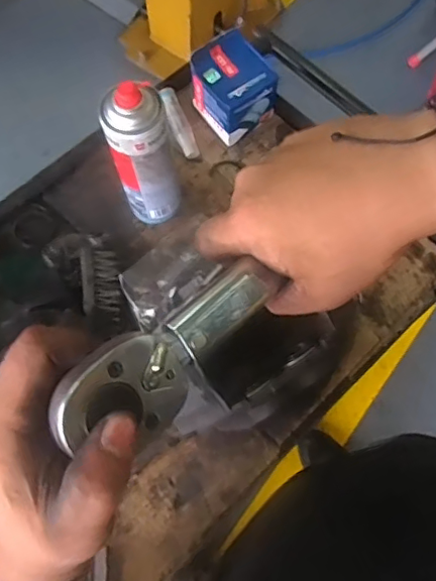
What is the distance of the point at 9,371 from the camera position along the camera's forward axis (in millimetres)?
247

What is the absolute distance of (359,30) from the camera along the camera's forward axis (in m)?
2.060

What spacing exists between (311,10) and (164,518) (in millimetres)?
1971

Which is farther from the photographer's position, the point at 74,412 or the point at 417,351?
the point at 417,351

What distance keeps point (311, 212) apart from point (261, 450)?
1.394 ft

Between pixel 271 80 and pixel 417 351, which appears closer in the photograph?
pixel 271 80

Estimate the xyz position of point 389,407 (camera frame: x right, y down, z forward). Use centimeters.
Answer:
(44.4, 30.1, 146.9)

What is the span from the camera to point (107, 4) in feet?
6.404

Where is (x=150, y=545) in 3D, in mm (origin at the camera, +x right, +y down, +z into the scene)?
(-68, 261, 591)

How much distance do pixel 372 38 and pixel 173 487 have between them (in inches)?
72.97

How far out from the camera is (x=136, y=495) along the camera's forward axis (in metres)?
0.614

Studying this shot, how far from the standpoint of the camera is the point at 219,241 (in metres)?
0.290

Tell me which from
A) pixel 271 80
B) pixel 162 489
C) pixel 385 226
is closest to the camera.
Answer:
pixel 385 226

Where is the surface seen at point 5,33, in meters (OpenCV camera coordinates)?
(-0.718, -0.870, 1.900)

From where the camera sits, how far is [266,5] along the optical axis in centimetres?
191.0

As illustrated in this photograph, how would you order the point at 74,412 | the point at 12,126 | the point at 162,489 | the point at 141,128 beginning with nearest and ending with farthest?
the point at 74,412 → the point at 141,128 → the point at 162,489 → the point at 12,126

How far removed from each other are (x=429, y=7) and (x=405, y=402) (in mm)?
1394

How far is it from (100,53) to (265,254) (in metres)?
1.957

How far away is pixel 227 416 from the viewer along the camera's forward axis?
23.46 inches

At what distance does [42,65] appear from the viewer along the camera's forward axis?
1.945 metres

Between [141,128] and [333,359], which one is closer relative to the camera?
[141,128]

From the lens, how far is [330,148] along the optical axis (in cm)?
27.2

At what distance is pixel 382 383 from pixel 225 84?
1022mm
